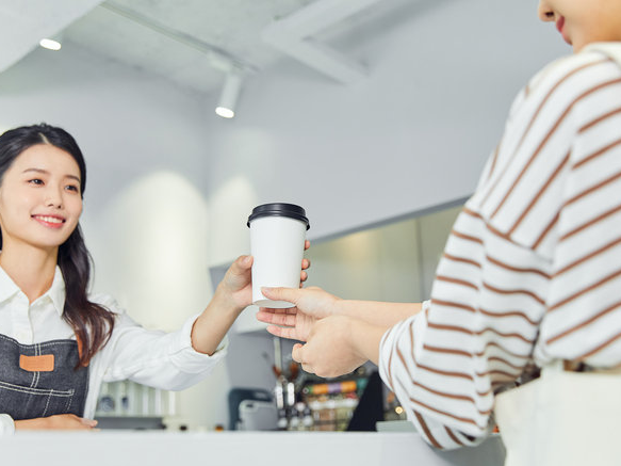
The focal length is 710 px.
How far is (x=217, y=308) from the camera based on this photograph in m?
1.45

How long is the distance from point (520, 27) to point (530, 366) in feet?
8.80

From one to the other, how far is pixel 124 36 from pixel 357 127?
142 centimetres

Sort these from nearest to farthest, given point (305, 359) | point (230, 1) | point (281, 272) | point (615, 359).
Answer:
point (615, 359) → point (305, 359) → point (281, 272) → point (230, 1)

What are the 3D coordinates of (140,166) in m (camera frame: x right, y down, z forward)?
(-0.97, -0.38, 4.01)

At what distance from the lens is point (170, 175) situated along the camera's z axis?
4168 mm

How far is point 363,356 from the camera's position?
743 millimetres

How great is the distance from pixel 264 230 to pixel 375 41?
108 inches

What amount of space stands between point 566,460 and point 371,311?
0.43m

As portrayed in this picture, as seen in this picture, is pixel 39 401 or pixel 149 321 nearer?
pixel 39 401

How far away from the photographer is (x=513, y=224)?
0.50 m

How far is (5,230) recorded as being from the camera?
1588 mm

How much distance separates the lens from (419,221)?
502 centimetres

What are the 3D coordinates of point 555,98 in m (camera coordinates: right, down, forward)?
(0.17, -0.09, 0.49)

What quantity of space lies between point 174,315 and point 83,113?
1208 millimetres

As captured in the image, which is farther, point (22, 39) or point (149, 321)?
point (149, 321)

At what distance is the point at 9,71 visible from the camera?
3.49 meters

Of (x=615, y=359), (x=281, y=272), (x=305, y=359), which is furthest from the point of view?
(x=281, y=272)

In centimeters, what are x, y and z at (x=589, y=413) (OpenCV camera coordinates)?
(19, 12, 48)

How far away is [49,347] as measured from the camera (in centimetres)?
149

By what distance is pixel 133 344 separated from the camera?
5.25 ft

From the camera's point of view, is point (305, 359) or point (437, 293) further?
point (305, 359)

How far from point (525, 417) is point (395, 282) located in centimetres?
402
